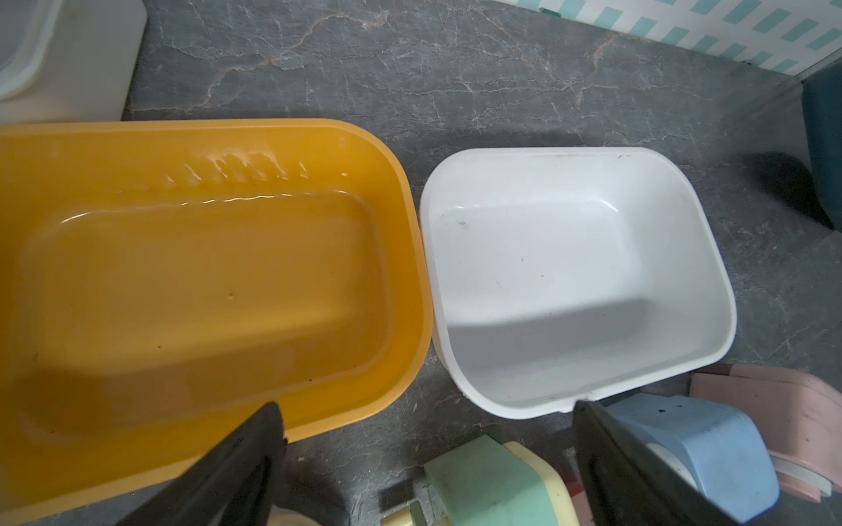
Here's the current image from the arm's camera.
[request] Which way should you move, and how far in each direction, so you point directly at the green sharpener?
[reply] 1.3 inches to the right; 3.2 inches down
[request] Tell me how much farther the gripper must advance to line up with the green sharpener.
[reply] 1.0 inches
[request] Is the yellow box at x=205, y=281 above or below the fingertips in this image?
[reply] above
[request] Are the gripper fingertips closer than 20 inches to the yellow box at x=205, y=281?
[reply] yes
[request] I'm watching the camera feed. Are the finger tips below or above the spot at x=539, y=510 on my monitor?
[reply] above
